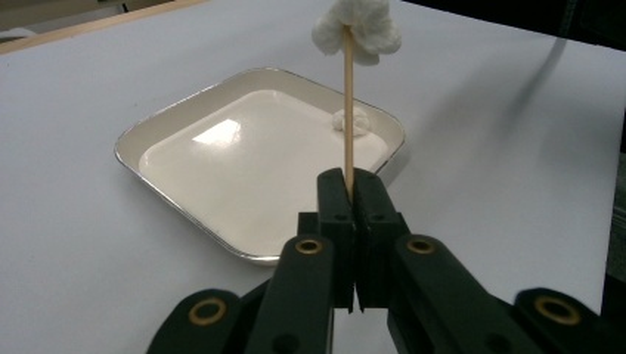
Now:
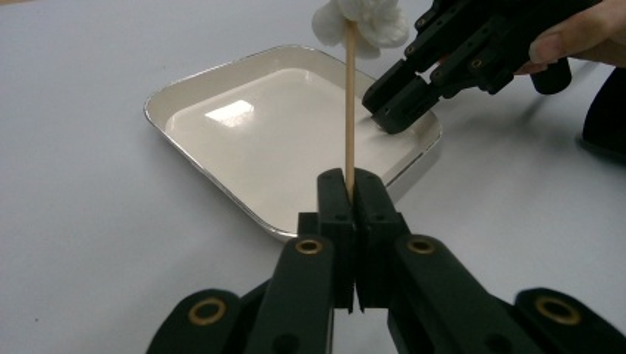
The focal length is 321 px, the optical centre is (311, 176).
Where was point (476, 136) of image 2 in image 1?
[444, 136]
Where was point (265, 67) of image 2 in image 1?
[232, 92]
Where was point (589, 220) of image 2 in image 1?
[558, 206]
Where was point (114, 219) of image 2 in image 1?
[93, 264]
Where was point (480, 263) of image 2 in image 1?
hidden
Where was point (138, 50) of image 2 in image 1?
[107, 91]
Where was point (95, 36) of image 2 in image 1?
[63, 81]
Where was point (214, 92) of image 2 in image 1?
[185, 124]
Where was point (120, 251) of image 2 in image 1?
[100, 296]
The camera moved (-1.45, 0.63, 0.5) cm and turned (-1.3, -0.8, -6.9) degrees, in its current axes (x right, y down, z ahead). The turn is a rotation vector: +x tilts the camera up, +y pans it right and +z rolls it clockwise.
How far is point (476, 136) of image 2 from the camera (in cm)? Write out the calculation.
In image 1: (444, 136)
Lens distortion: small
With the camera's turn undone = (444, 136) rotated by (1.3, 0.8, 6.9) degrees = (454, 145)
Disparity in x = 454 - 476 = -22 px
Pixels from centre = 454 - 311 = 143 px
Depth = (focal length · move right - pixels from centre · move ahead) / disparity = (321 · (-1.45) - 143 · 0.5) / (-22) = (-465.45 - 71.5) / (-22) = -536.95 / (-22) = 24.4 cm
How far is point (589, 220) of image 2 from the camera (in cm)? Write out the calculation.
In image 1: (558, 206)
Lens distortion: small
With the camera's turn undone = (558, 206) rotated by (1.3, 0.8, 6.9) degrees = (559, 229)
Disparity in x = 559 - 589 = -30 px
Pixels from centre = 559 - 311 = 248 px
Depth = (focal length · move right - pixels from centre · move ahead) / disparity = (321 · (-1.45) - 248 · 0.5) / (-30) = (-465.45 - 124) / (-30) = -589.45 / (-30) = 19.6 cm
